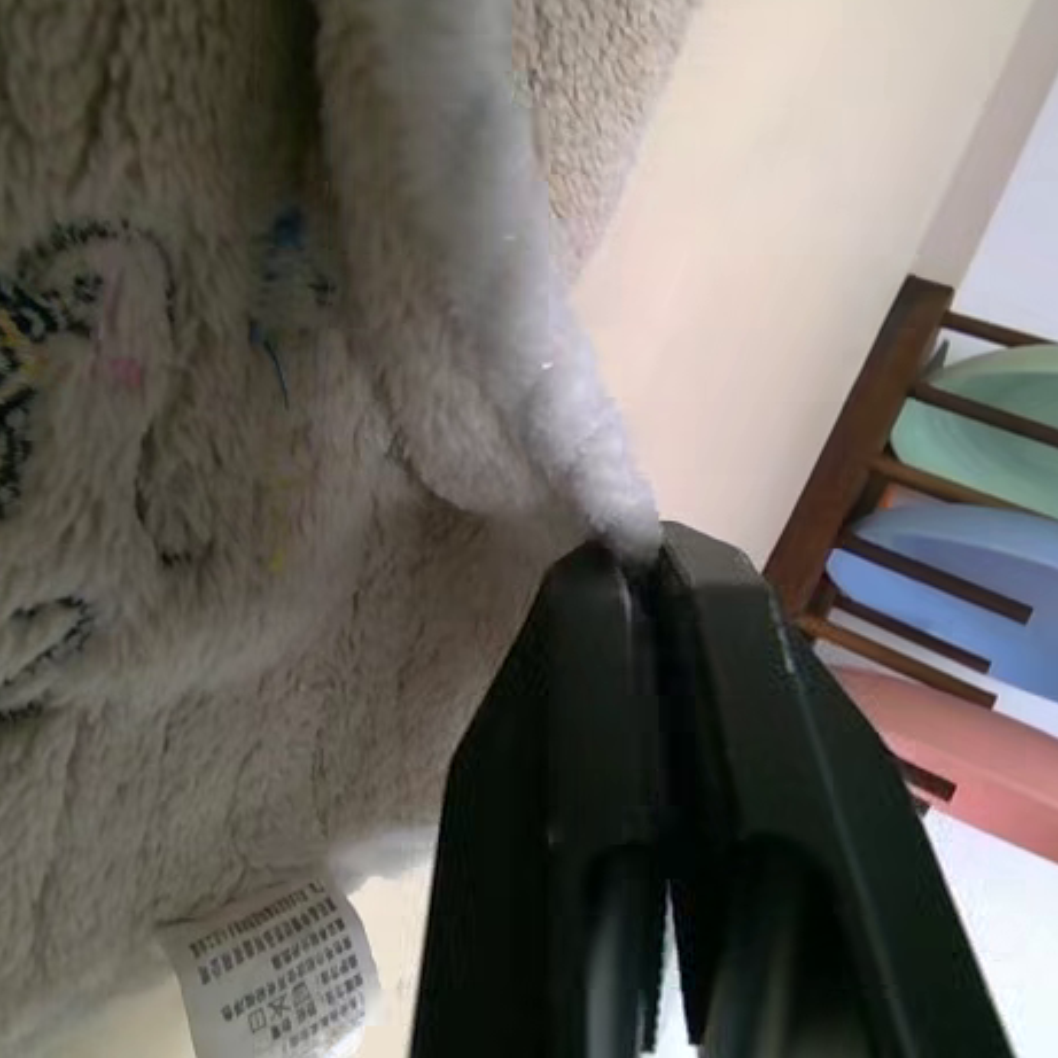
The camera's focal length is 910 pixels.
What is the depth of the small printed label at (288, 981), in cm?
9.9
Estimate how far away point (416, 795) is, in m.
0.11
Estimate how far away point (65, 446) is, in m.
0.06
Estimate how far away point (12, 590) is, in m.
0.06
